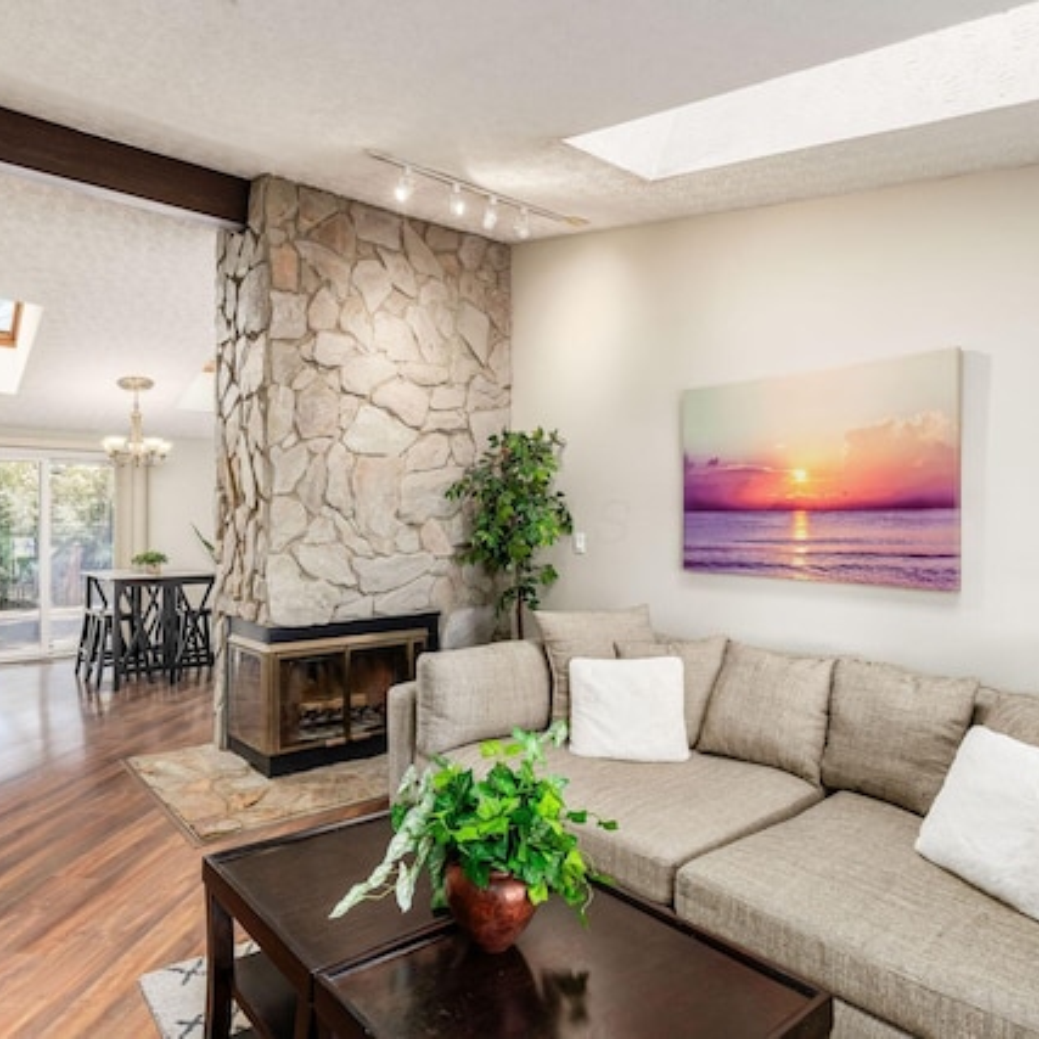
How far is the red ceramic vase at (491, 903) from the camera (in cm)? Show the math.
Endpoints: (448, 907), (537, 907)
True size ~ 16.7 cm
Apparent size = 537 - 448 = 89 px
Focal length ~ 800 px
Distance from the camera = focal length * true size / apparent size = 800 * 16.7 / 89 = 150.1 cm
